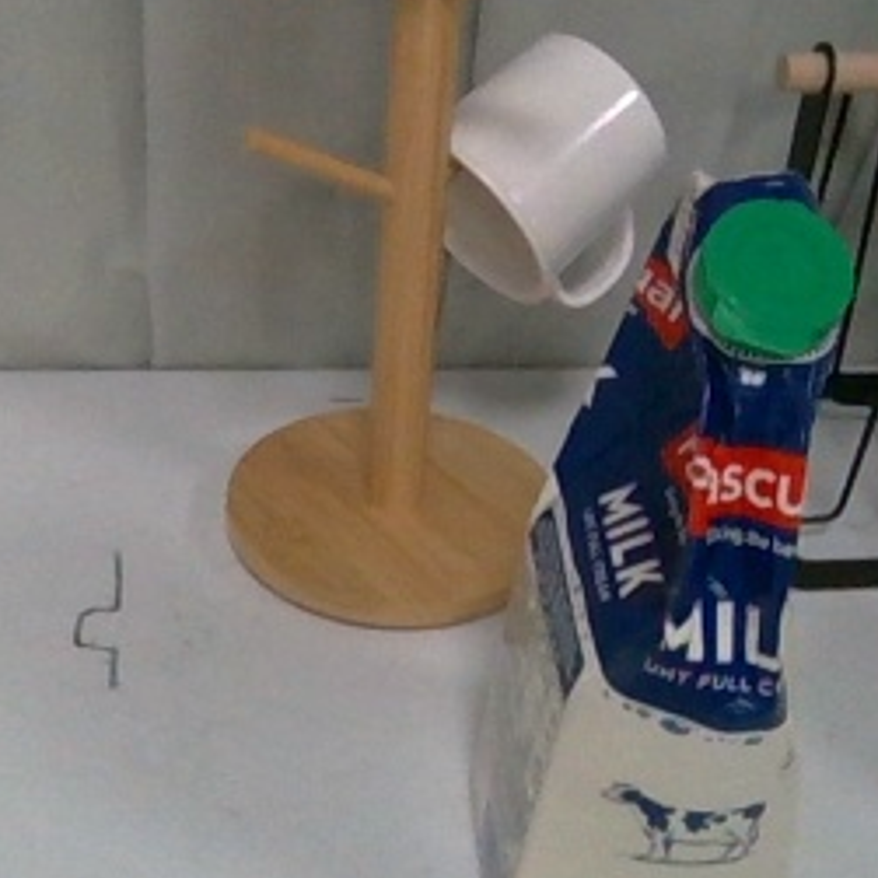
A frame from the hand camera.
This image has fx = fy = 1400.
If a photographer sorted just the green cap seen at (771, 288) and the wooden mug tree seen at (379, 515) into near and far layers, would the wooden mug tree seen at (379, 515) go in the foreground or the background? the background
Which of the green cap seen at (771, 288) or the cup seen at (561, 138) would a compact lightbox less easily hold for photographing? the cup
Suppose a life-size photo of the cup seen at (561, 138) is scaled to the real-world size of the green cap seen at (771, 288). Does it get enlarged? no
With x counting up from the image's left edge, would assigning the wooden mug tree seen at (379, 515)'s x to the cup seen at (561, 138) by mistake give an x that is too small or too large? too small
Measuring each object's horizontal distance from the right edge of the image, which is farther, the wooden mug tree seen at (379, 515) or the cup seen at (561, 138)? the wooden mug tree
